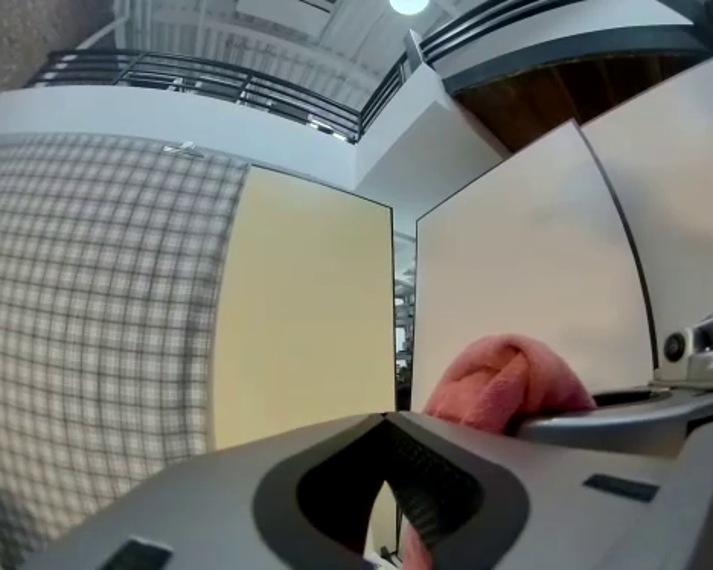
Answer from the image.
measured depth of the spot at (230,215) - 78 centimetres
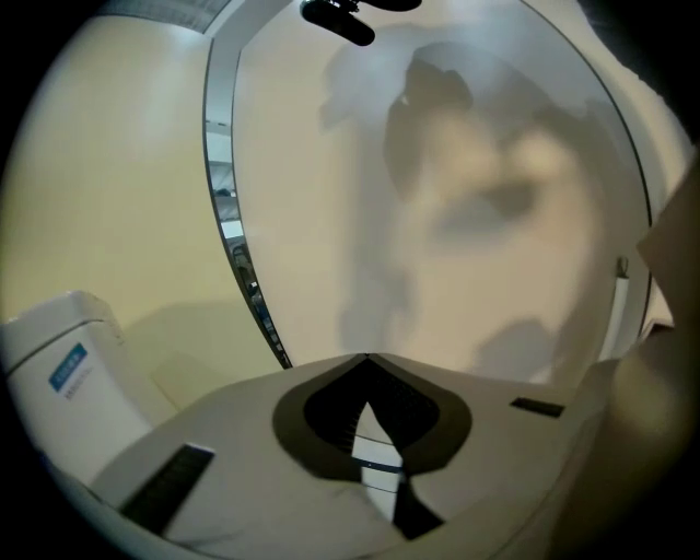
measured depth of the spot at (421,202) - 19 centimetres
